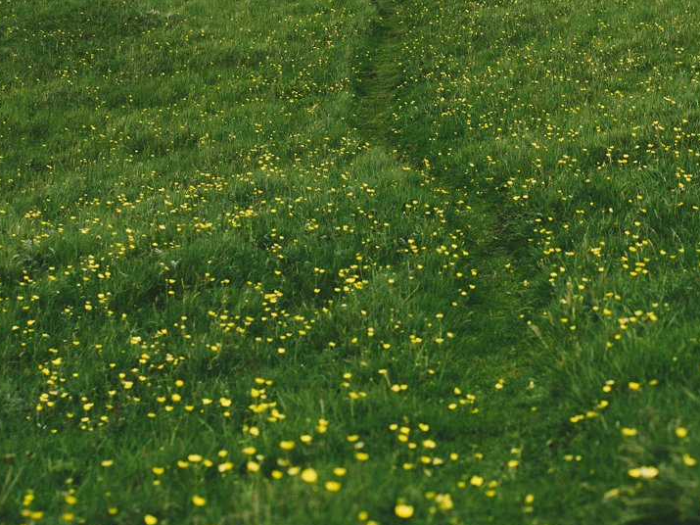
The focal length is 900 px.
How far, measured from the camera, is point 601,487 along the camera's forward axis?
4965mm

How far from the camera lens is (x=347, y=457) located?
5.96 meters

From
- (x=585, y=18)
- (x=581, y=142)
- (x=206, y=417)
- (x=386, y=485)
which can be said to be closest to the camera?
(x=386, y=485)

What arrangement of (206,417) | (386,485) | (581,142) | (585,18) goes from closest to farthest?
1. (386,485)
2. (206,417)
3. (581,142)
4. (585,18)

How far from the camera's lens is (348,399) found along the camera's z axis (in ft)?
22.0

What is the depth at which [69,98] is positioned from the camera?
17.0 meters

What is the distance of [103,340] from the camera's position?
8.54 m

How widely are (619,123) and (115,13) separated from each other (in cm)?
1233

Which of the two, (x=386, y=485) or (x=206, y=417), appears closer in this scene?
(x=386, y=485)

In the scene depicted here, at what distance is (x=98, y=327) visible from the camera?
350 inches

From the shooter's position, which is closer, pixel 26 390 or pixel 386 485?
pixel 386 485

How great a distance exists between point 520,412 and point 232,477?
1.99m

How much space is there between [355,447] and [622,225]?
14.5 ft

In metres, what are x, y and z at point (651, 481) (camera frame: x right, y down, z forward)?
(1.62, 1.18, 4.60)

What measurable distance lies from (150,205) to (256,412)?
5.78 meters

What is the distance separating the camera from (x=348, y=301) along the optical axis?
8.52 m

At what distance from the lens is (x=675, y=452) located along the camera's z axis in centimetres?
473

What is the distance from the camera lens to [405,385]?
272 inches

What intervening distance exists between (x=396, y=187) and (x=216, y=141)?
4274 millimetres

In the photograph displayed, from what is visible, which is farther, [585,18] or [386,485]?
[585,18]

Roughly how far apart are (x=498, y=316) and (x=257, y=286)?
8.22ft

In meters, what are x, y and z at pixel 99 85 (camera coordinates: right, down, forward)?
(-4.30, -3.17, 17.34)

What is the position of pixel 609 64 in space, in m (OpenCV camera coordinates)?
(4.28, -3.25, 14.20)
